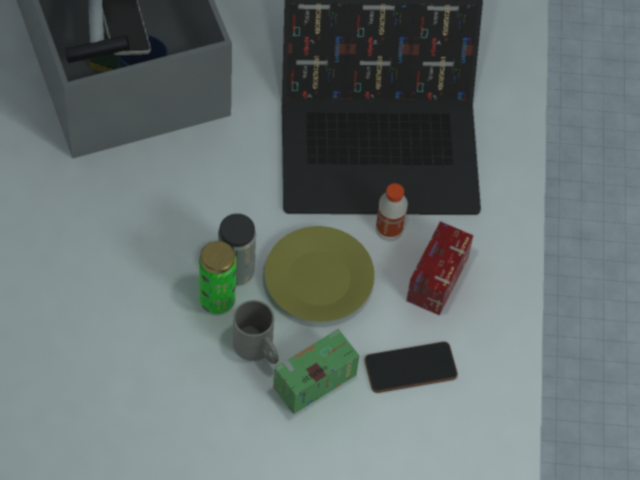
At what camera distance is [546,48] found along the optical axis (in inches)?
140.79

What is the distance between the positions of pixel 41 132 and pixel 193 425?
0.645 meters

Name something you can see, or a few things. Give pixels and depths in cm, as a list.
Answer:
- phone [410,367]: 320.9 cm
- laptop [380,105]: 347.6 cm

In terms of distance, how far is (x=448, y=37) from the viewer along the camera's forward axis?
11.160ft

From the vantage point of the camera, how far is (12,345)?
3203 mm

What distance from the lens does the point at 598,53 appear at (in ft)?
15.585

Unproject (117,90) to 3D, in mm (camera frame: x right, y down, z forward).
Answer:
(-349, -258, 3271)

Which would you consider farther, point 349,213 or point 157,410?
point 349,213

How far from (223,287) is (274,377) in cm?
17.3

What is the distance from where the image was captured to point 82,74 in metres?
3.490

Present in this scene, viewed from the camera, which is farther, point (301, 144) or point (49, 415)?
point (301, 144)

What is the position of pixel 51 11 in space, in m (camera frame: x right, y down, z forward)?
(-0.504, -0.429, 3.560)

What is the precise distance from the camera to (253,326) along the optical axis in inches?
127.52

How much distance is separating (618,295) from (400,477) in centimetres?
142.4

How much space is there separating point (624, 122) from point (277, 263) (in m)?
1.616

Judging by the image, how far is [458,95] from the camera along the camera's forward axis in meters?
3.475

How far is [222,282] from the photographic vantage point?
3.154 metres
